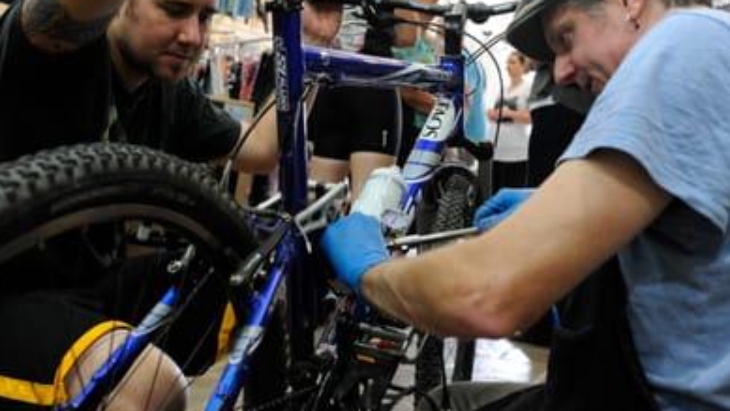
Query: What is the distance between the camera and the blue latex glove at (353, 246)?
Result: 1.36 m
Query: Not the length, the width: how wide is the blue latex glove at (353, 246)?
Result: 0.10 m
